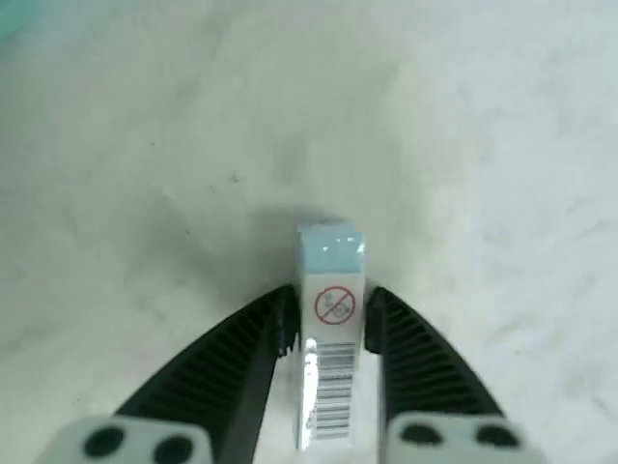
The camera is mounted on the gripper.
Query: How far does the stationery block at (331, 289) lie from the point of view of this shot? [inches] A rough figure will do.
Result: Around 5 inches
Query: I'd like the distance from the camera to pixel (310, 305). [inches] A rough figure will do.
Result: Around 5 inches
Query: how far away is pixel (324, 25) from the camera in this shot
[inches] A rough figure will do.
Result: Around 5 inches
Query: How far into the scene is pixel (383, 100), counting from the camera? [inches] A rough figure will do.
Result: Around 5 inches
